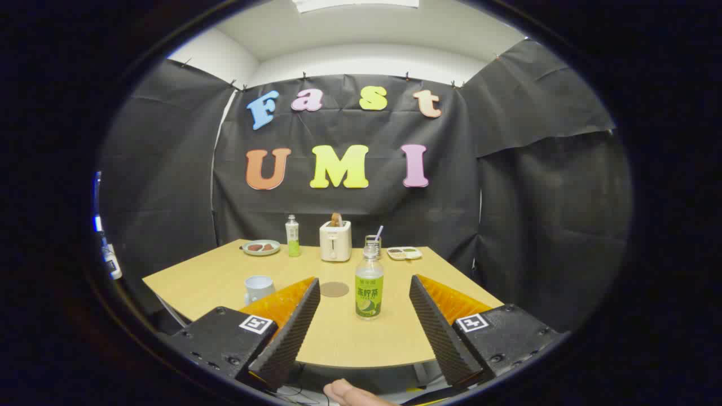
Of the worktop at (x=349, y=338) and the spot at (x=426, y=154), the more remote from the camera is the spot at (x=426, y=154).
In camera coordinates, the spot at (x=362, y=80) has a depth of 102.9 centimetres.
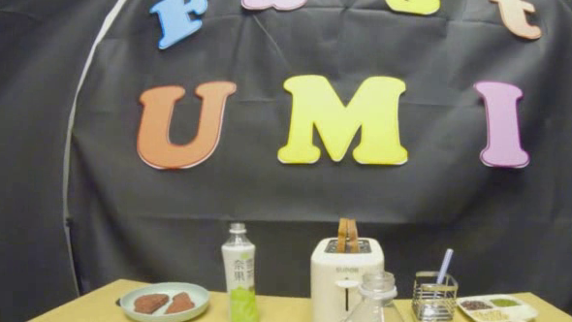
In camera coordinates, the spot at (x=519, y=313) has a depth of 41.0 centimetres.
